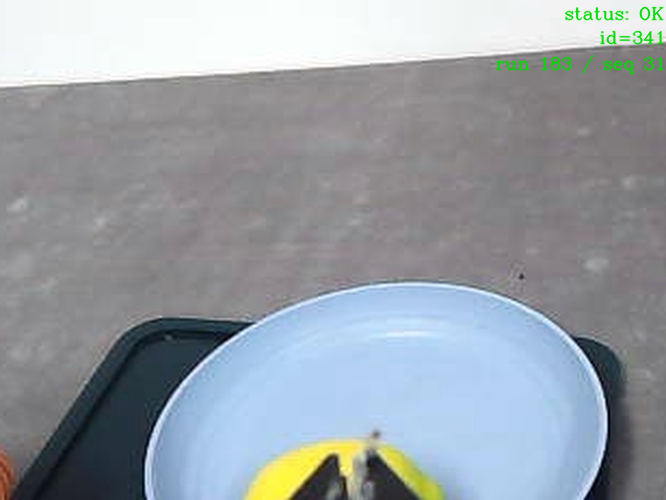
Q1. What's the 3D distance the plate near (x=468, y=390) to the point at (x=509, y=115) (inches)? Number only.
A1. 11.7

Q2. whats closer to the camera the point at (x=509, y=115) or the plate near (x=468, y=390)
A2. plate near (x=468, y=390)

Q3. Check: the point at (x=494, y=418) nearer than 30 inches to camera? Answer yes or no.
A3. Yes

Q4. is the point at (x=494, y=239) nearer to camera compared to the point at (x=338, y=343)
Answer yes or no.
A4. No

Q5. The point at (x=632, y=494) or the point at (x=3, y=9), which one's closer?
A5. point at (x=632, y=494)

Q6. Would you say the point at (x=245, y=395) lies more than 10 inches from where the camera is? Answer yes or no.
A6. Yes

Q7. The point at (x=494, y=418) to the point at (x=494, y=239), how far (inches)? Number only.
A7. 6.4

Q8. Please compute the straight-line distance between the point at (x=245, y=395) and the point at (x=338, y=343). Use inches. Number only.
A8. 2.2

